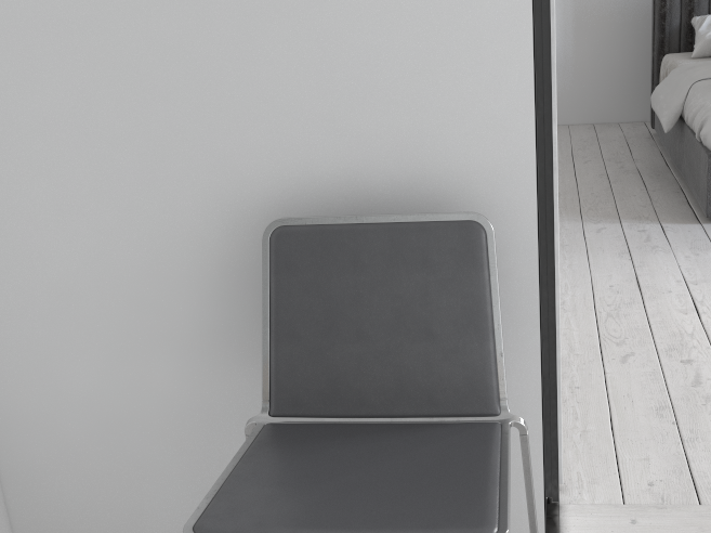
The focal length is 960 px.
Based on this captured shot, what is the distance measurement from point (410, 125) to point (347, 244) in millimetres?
250

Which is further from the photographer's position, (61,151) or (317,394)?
(61,151)

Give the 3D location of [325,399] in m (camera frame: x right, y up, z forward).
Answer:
(-0.05, -0.24, 1.76)

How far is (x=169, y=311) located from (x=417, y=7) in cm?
78

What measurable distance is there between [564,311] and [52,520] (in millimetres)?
1852

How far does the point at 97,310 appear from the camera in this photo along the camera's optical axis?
2.00 m

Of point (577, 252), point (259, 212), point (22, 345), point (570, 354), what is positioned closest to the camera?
point (259, 212)

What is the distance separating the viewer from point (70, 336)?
6.67ft

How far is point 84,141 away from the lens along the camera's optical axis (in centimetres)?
189

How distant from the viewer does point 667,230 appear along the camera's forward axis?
4.12 metres

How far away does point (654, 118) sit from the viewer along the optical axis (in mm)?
6022

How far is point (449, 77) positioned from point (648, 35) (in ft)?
16.7

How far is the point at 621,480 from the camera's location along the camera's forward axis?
2.26 metres

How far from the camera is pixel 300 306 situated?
5.75ft

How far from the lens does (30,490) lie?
7.16ft

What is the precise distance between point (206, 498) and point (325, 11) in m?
0.86

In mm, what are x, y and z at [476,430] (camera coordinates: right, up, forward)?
(211, -285, 1651)

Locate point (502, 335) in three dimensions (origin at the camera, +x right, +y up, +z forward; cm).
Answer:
(26, -12, 170)

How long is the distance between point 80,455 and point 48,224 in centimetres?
52

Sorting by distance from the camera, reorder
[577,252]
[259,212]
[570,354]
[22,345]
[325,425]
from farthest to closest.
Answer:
1. [577,252]
2. [570,354]
3. [22,345]
4. [259,212]
5. [325,425]

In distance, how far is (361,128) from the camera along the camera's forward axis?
178cm

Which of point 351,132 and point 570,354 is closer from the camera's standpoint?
point 351,132

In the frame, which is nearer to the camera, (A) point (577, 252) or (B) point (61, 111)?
(B) point (61, 111)
